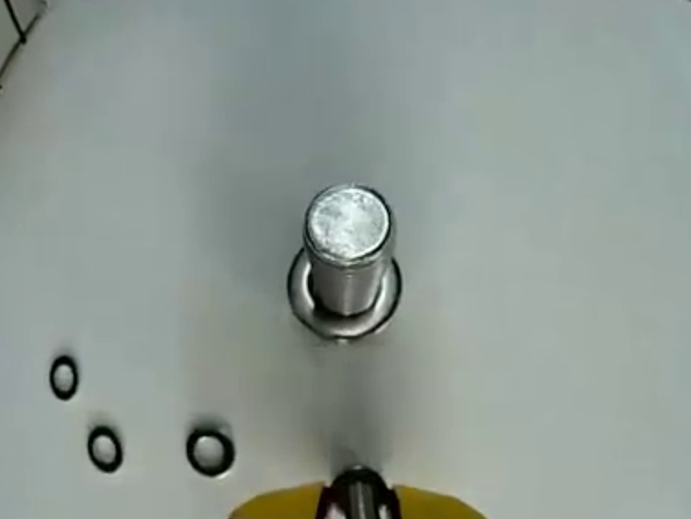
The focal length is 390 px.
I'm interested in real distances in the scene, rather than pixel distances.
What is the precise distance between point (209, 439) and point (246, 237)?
0.077 meters

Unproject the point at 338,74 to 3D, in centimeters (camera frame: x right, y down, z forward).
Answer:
(-0.3, -9.1, 17.5)

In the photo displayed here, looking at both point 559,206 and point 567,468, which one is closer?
point 567,468

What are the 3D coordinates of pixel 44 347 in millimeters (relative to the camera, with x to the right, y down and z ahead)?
(-134, 33, 133)

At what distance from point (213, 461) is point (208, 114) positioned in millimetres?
149

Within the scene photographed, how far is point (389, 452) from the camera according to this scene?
122 millimetres

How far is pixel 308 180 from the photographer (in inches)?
6.11

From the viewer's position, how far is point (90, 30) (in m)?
0.202

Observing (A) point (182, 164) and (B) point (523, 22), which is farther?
(B) point (523, 22)

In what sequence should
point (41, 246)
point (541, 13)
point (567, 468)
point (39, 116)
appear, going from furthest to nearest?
point (541, 13), point (39, 116), point (41, 246), point (567, 468)

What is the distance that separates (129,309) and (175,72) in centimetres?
12.7

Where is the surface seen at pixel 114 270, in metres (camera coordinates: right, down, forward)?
(-0.096, 0.001, 0.143)

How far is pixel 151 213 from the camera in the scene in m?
0.151

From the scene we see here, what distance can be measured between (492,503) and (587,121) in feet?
0.626

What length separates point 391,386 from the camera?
0.426 feet

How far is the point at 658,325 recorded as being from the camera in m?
0.138

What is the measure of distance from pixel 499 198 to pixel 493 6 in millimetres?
153

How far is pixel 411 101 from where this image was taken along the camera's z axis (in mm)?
169

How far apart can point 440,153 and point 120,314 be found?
149mm

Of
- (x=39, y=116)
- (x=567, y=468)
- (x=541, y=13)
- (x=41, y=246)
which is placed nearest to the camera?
(x=567, y=468)

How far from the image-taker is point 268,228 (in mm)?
148

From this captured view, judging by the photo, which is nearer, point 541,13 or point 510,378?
point 510,378

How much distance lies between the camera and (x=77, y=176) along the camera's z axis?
159mm
